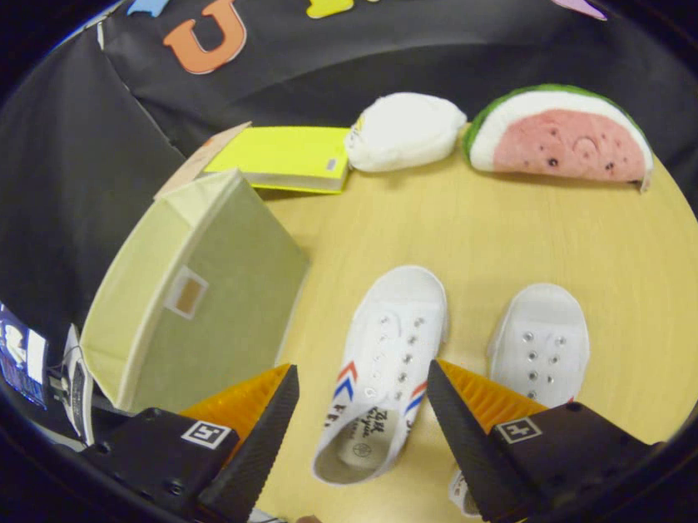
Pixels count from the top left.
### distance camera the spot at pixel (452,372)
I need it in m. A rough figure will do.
Estimated at 0.12 meters.

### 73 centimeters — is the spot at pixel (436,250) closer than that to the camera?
yes

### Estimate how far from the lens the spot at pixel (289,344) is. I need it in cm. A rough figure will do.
Looks like 29 centimeters.

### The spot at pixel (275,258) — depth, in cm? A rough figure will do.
That's 29 centimeters.

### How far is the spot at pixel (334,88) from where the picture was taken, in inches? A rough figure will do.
Maybe 22 inches.

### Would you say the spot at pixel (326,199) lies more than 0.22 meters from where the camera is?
yes

